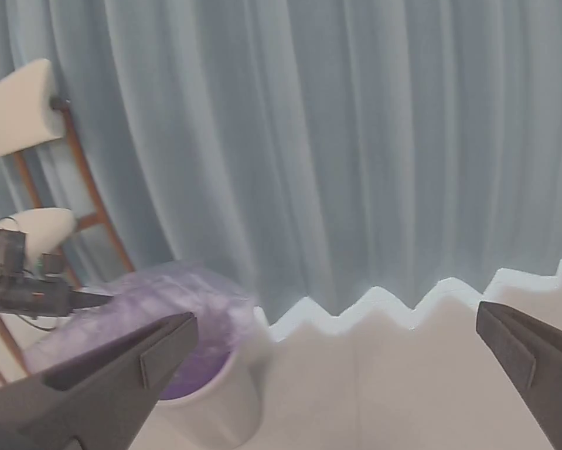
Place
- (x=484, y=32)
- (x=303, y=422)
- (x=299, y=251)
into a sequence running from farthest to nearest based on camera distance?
(x=299, y=251) → (x=303, y=422) → (x=484, y=32)

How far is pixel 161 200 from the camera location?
712mm

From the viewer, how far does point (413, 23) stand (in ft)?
1.39

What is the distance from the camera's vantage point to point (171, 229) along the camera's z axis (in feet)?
2.44

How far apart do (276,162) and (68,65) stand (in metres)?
0.57

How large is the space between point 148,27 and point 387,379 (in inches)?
35.88

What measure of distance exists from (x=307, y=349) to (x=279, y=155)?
1.515 ft

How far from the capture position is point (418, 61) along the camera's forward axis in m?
0.46

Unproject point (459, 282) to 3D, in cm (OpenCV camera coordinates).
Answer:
(47.0, 17.1, 73.2)

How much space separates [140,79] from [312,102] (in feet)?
1.28

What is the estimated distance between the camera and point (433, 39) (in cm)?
43.4

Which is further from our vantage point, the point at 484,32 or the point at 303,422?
the point at 303,422

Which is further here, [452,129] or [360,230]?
[360,230]

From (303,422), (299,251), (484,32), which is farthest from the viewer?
(299,251)

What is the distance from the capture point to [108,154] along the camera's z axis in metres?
0.74

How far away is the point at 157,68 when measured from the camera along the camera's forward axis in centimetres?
61.4

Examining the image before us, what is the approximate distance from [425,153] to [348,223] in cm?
23.9

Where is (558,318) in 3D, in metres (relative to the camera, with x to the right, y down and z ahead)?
(0.621, 0.253, 0.522)

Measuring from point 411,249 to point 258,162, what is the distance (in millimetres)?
397

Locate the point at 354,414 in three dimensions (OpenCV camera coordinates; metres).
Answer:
(0.128, 0.379, 0.555)

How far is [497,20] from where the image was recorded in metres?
0.38

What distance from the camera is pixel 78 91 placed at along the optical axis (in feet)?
2.12
